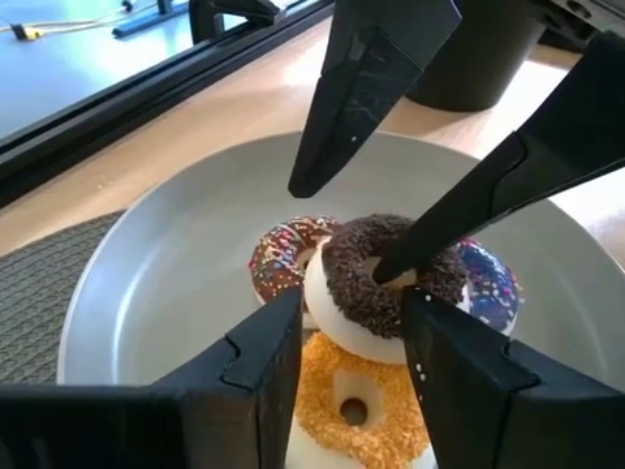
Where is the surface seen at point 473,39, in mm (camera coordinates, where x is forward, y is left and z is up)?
(246, -94, 114)

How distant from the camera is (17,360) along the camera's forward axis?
5.54 inches

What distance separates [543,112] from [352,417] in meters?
0.09

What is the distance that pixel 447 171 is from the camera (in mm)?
206

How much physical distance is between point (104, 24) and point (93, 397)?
3.11 meters

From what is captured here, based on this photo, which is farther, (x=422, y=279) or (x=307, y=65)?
(x=307, y=65)

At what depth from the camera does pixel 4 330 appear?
148mm

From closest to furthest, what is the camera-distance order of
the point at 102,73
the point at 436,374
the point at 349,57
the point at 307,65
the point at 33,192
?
the point at 436,374, the point at 349,57, the point at 33,192, the point at 307,65, the point at 102,73

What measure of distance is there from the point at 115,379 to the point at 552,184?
12.9 centimetres

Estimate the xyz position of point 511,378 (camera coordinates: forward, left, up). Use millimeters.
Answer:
(63, -30, -22)

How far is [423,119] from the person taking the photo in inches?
10.98

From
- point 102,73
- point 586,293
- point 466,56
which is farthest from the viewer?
point 102,73

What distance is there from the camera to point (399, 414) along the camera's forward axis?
11.2 cm

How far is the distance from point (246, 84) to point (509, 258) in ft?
0.69

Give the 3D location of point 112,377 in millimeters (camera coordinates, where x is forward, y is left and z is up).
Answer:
(127, 61, -43)

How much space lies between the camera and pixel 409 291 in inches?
4.11

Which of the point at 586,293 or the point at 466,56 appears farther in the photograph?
the point at 466,56

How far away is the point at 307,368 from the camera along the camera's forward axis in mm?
119

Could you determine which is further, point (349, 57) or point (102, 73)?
point (102, 73)

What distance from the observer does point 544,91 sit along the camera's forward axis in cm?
31.8

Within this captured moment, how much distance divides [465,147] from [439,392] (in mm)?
206

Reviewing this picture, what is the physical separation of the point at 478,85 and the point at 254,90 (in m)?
0.15

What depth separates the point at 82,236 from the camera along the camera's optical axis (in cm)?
18.3
